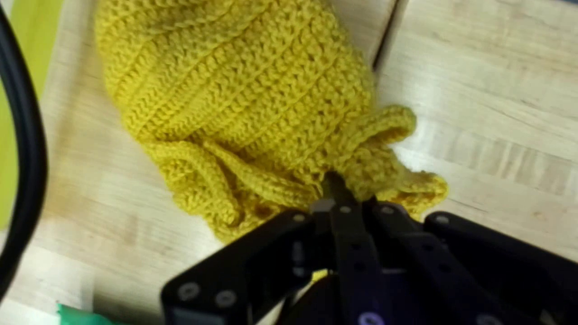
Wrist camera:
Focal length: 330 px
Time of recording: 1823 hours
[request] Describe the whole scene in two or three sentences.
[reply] A black gripper is at the edge of a crumpled yellow knitted cloth lying on a light wooden surface. A black curved cable-like object and a yellow-green strip are on the left. A bit of something green shows at the bottom left.
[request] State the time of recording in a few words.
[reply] 1823 hours
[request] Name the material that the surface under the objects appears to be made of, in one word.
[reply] Wood
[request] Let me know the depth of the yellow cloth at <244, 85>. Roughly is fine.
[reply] 7 inches
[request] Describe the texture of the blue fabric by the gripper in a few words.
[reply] It's yellow, not blue, and looks knitted.
